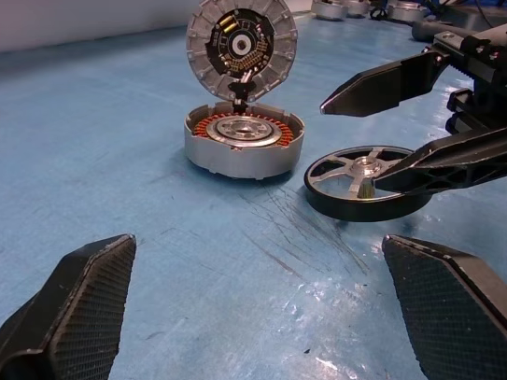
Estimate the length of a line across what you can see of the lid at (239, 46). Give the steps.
Physical span ≈ 8.9 cm
Edge pixels: (187, 46), (295, 46)
Apparent span = 295 - 187 = 108 px
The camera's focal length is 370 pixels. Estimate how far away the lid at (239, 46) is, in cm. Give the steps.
Distance from the camera = focal length · physical span / apparent span = 370 · 8.9 / 108 = 30.5 cm
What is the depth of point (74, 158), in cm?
30.5
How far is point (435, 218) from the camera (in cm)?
25.4
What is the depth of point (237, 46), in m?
0.303
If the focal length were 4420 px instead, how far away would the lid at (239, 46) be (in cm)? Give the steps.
Distance from the camera = focal length · physical span / apparent span = 4420 · 8.9 / 108 = 364.2 cm
